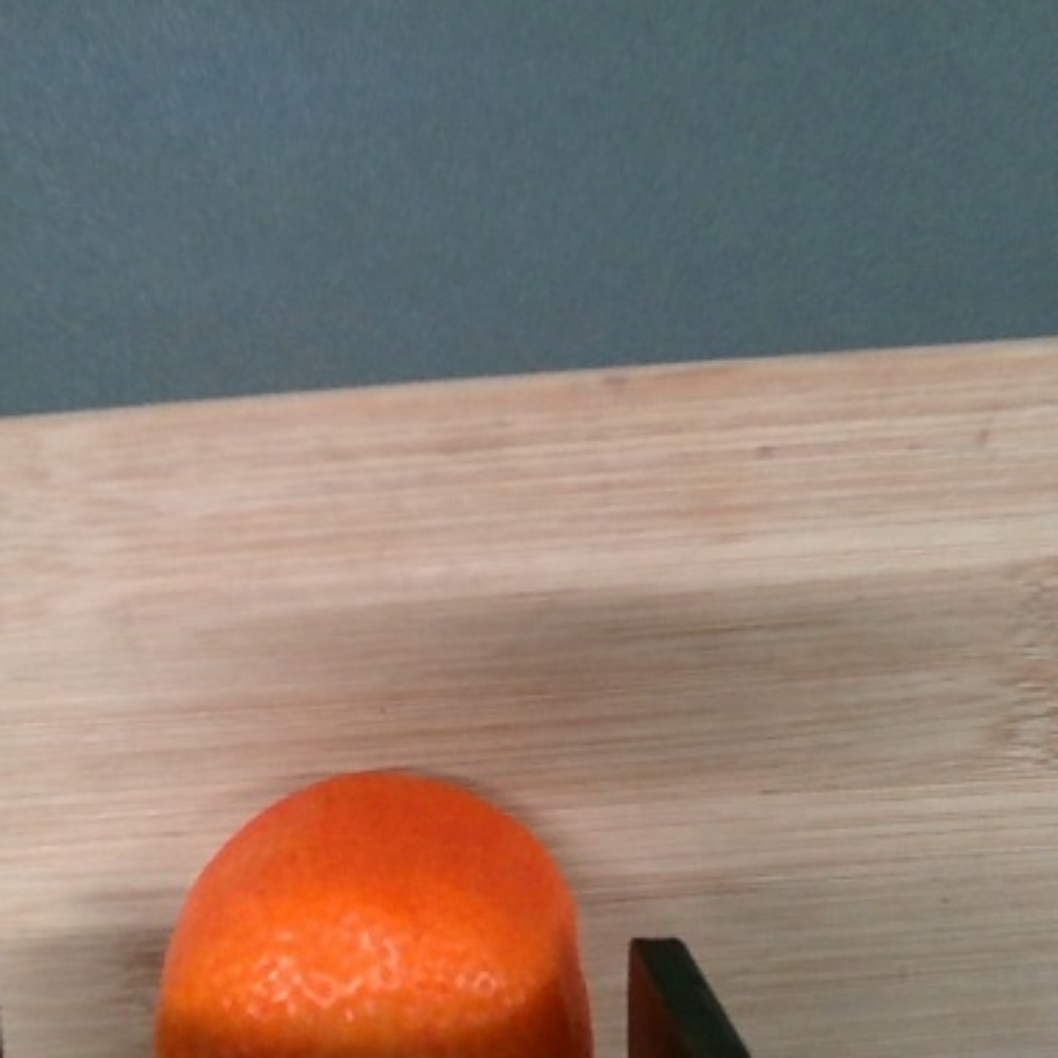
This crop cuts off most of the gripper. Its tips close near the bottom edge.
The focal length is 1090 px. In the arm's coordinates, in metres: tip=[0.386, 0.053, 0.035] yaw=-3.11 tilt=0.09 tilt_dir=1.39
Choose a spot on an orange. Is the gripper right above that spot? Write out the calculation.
Orange: pixel (372, 1039)
Going straight down, the gripper lands at: (317, 1012)
Gap right in the picture ~ 0.010 m
Gap up in the picture ~ 0.012 m (as if seen from straight overhead; perspective puts the point's pixel below the landing spot)
Picture right, in the arm's axes = (cos(yaw), sin(yaw)) = (cos(-3.11), sin(-3.11)) = (-1.000, -0.032)
Picture up, in the arm's axes = (-sin(yaw), cos(yaw)) = (0.032, -1.000)
Move = gap right * picture right + gap up * picture up = 0.010 * (-1.000, -0.032) + 0.012 * (0.032, -1.000) = (-0.010, -0.012) m
Goal = tip + move = (0.386, 0.053) + (-0.010, -0.012) = (0.376, 0.041) m
Length of the move = sqrt((-0.010)**2 + (-0.012)**2) = 0.016 m
Lined up (within 0.02 m)? 0.016 < 0.02, so yes
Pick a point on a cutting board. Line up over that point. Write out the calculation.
Cutting board: pixel (858, 662)
Going straight down, the gripper lands at: (317, 1012)
Gap right in the picture ~ 0.091 m
Gap up in the picture ~ 0.047 m
Picture right, in the arm's axes = (cos(yaw), sin(yaw)) = (cos(-3.11), sin(-3.11)) = (-1.000, -0.032)
Picture up, in the arm's axes = (-sin(yaw), cos(yaw)) = (0.032, -1.000)
Move = gap right * picture right + gap up * picture up = 0.091 * (-1.000, -0.032) + 0.047 * (0.032, -1.000) = (-0.089, -0.050) m
Goal = tip + move = (0.386, 0.053) + (-0.089, -0.050) = (0.297, 0.003) m
Length of the move = sqrt((-0.089)**2 + (-0.050)**2) = 0.102 m
Lined up already (within 0.02 m)? 0.102 >= 0.02, so no
